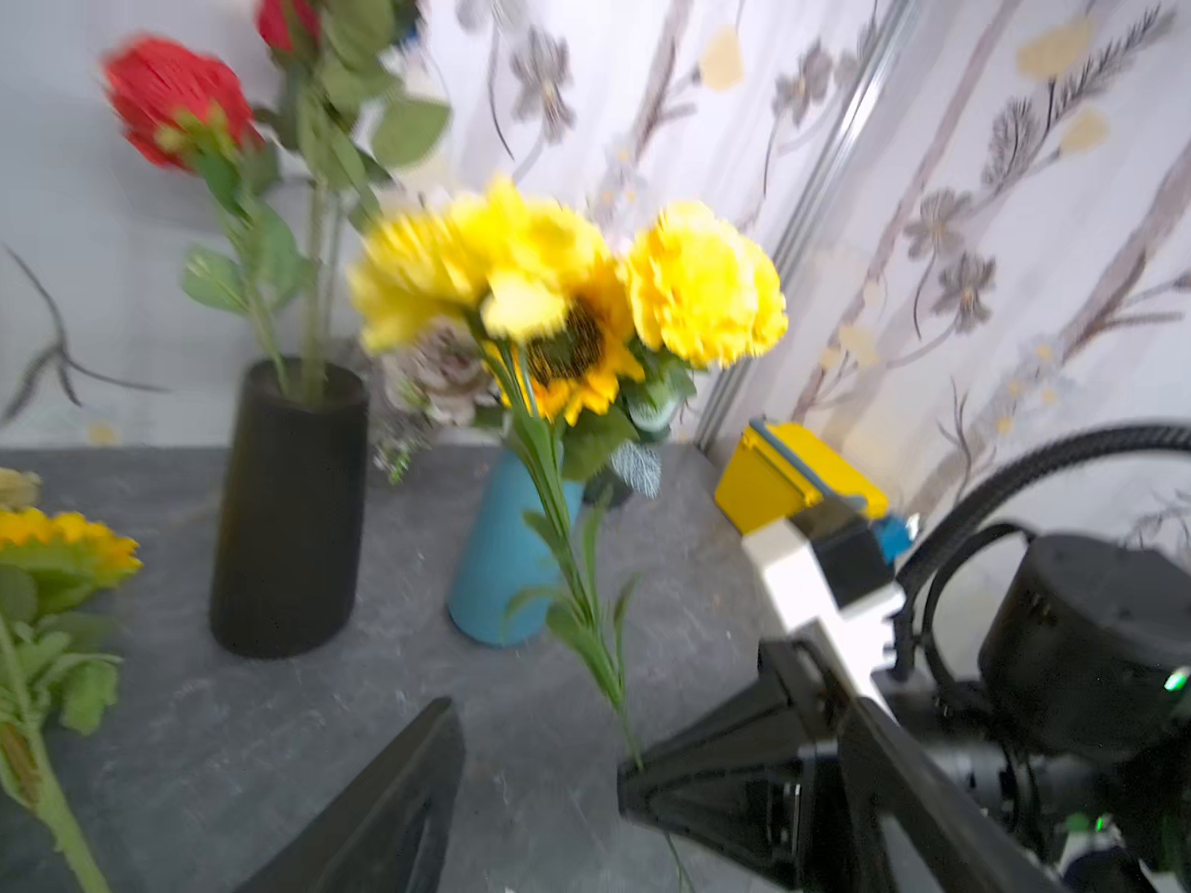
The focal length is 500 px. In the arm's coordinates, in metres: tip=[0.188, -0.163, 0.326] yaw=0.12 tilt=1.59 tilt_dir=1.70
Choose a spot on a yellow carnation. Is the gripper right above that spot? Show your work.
Yellow carnation: pixel (701, 280)
Spot straight below the gripper: below the picture
Offset right in the picture ≈ 0.003 m
Offset up in the picture ≈ 0.162 m
Picture right, in the arm's axes = (cos(yaw), sin(yaw)) = (cos(0.12), sin(0.12)) = (0.993, 0.120)
Picture up, in the arm's axes = (-sin(yaw), cos(yaw)) = (-0.120, 0.993)
Move = offset right × picture right + offset up × picture up = 0.003 × (0.993, 0.120) + 0.162 × (-0.120, 0.993) = (-0.016, 0.161) m
Goal = tip + move = (0.188, -0.163) + (-0.016, 0.161) = (0.172, -0.002) m
Distance to move = √((-0.016)² + 0.161²) = 0.162 m
Lined up (within 0.02 m)? 0.162 ≥ 0.02, so no
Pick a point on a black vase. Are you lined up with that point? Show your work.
Black vase: pixel (294, 494)
Spot straight below the gripper: below the picture
Offset right in the picture ≈ -0.179 m
Offset up in the picture ≈ 0.215 m
Picture right, in the arm's axes = (cos(yaw), sin(yaw)) = (cos(0.12), sin(0.12)) = (0.993, 0.120)
Picture up, in the arm's axes = (-sin(yaw), cos(yaw)) = (-0.120, 0.993)
Move = offset right × picture right + offset up × picture up = -0.179 × (0.993, 0.120) + 0.215 × (-0.120, 0.993) = (-0.204, 0.192) m
Goal = tip + move = (0.188, -0.163) + (-0.204, 0.192) = (-0.016, 0.029) m
Distance to move = √((-0.204)² + 0.192²) = 0.280 m
Lined up (within 0.02 m)? 0.280 ≥ 0.02, so no
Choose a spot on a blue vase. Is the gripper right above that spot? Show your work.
Blue vase: pixel (508, 562)
Spot straight below the gripper: below the picture
Offset right in the picture ≈ -0.036 m
Offset up in the picture ≈ 0.276 m
Picture right, in the arm's axes = (cos(yaw), sin(yaw)) = (cos(0.12), sin(0.12)) = (0.993, 0.120)
Picture up, in the arm's axes = (-sin(yaw), cos(yaw)) = (-0.120, 0.993)
Move = offset right × picture right + offset up × picture up = -0.036 × (0.993, 0.120) + 0.276 × (-0.120, 0.993) = (-0.069, 0.270) m
Goal = tip + move = (0.188, -0.163) + (-0.069, 0.270) = (0.119, 0.107) m
Distance to move = √((-0.069)² + 0.270²) = 0.279 m
Lined up (within 0.02 m)? 0.279 ≥ 0.02, so no
